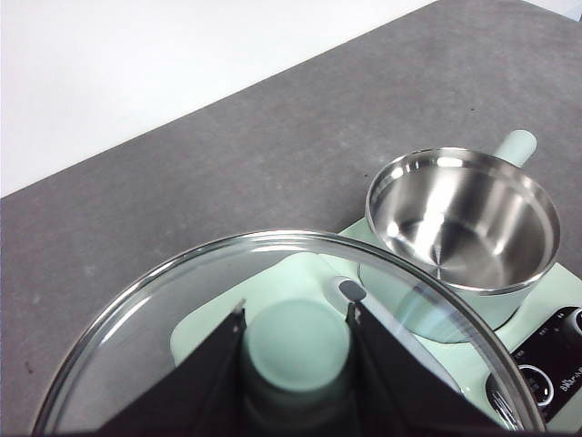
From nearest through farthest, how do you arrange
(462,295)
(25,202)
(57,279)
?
(462,295), (57,279), (25,202)

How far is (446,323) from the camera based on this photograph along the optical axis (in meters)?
0.167

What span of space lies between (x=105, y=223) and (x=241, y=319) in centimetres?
49.5

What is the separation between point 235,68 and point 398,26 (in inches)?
14.15

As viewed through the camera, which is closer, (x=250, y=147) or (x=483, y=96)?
(x=250, y=147)

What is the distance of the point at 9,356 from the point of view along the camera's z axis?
0.437m

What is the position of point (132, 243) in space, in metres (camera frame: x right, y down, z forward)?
(-0.209, 0.031, 0.523)

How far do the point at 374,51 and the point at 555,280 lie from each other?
1.769 ft

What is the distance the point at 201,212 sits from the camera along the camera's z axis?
549 millimetres

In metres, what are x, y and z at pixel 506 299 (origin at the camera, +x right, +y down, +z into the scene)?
(0.158, 0.061, 0.315)

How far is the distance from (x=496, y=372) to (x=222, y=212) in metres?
0.440

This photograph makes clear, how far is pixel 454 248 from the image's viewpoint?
0.426 metres

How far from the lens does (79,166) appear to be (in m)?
0.616

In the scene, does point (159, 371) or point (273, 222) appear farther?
point (273, 222)

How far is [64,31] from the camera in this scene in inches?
19.73

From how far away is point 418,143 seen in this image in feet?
2.018

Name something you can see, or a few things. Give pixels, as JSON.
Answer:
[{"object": "glass lid", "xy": [165, 329]}]

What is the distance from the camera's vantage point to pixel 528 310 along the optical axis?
0.381 meters
